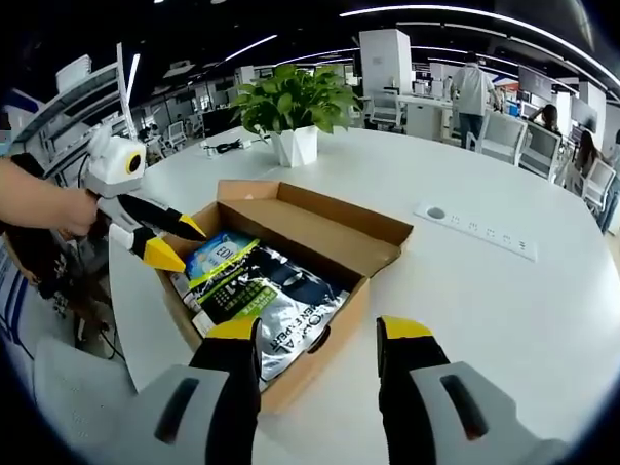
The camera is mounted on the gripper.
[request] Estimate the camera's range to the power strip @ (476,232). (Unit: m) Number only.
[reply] 0.332
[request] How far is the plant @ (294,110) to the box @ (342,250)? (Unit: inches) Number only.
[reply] 17.9
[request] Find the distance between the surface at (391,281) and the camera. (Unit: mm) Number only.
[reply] 291
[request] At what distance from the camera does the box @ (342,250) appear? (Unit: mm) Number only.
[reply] 256
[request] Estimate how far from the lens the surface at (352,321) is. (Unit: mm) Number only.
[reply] 209
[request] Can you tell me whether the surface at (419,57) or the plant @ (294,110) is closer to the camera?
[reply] plant @ (294,110)
